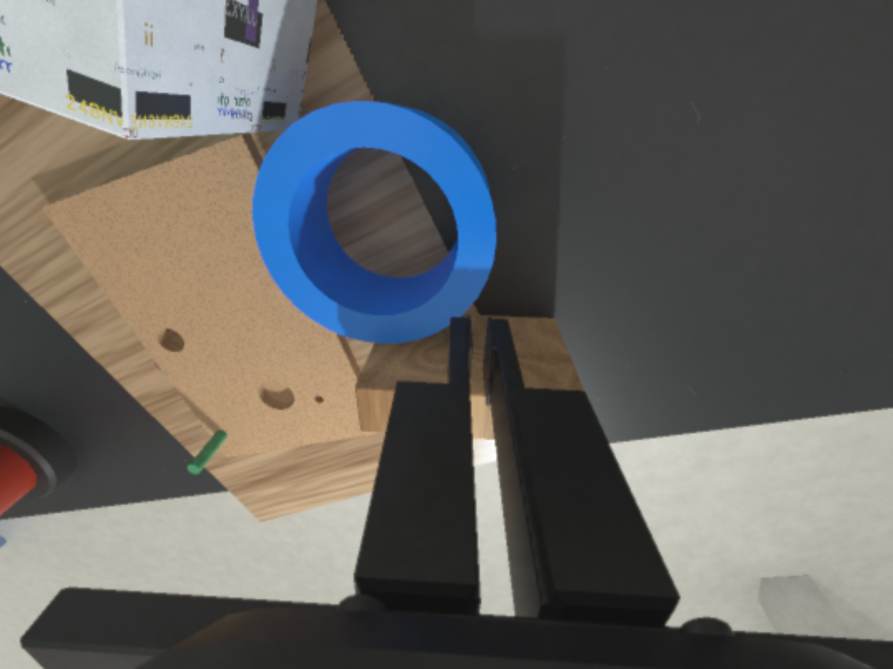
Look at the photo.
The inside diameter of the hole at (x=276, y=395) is 2.6 cm.
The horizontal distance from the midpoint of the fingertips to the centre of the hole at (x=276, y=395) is 17.6 cm.
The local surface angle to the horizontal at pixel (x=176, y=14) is 90 deg.
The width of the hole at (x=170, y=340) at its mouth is 1.9 cm.
